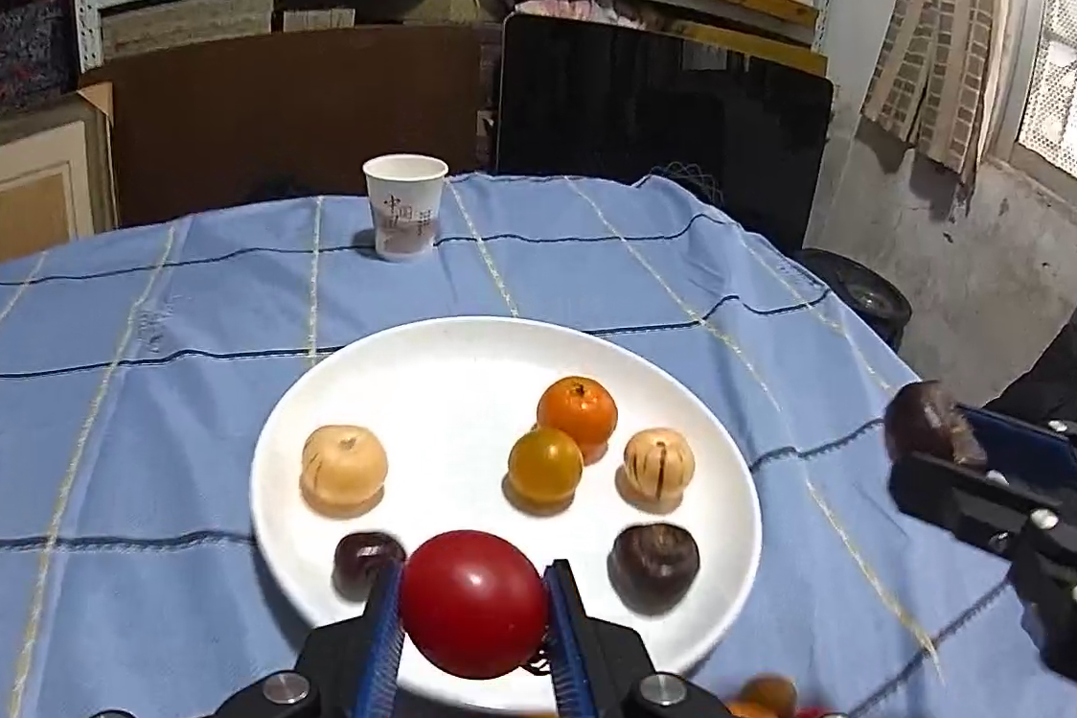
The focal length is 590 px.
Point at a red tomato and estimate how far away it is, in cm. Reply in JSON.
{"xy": [473, 603], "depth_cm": 10.1}
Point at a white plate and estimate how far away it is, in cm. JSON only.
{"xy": [443, 368], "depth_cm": 36.5}
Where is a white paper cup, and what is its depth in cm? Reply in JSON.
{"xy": [404, 205], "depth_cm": 46.9}
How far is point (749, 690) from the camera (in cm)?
22.0
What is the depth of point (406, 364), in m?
0.36
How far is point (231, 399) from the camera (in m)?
0.36
